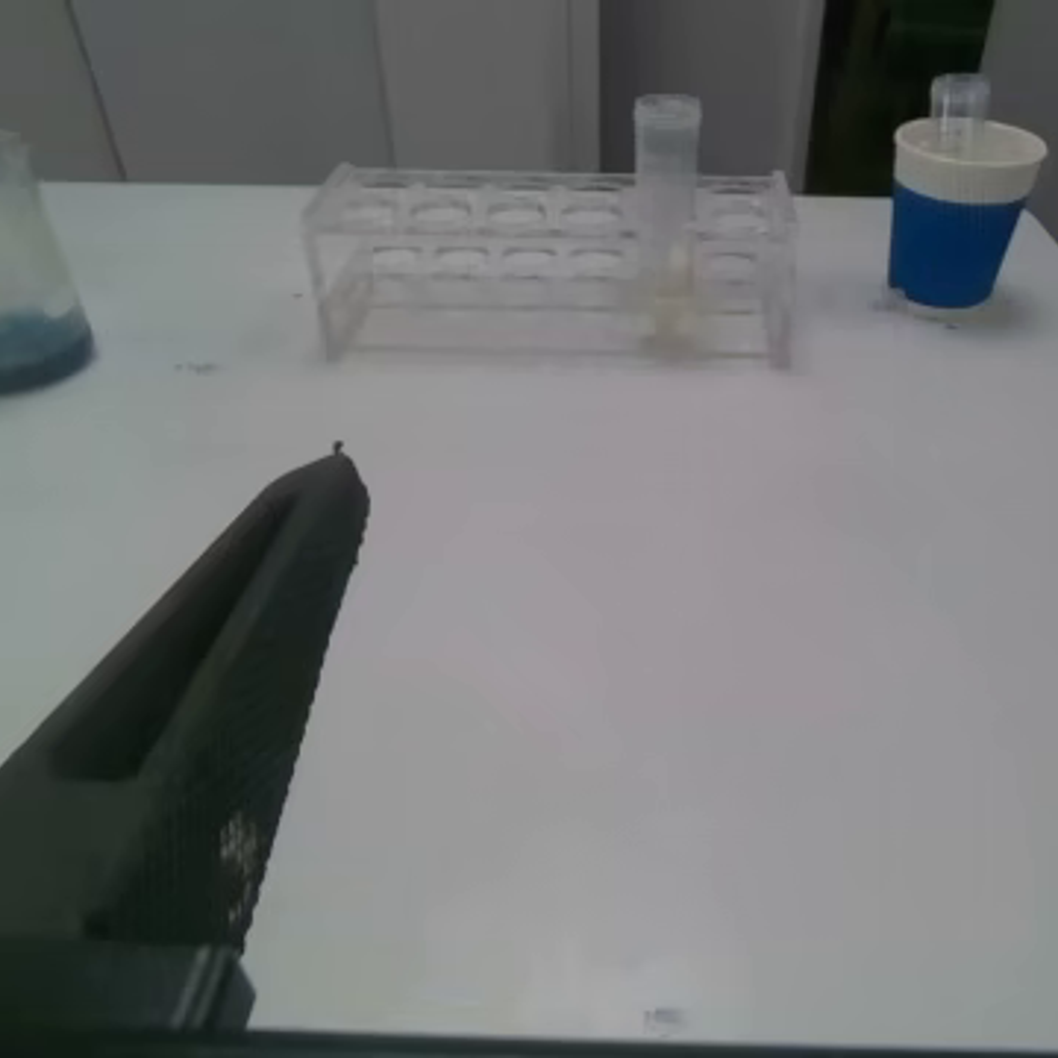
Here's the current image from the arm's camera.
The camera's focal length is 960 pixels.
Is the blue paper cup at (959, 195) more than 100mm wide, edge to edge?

no

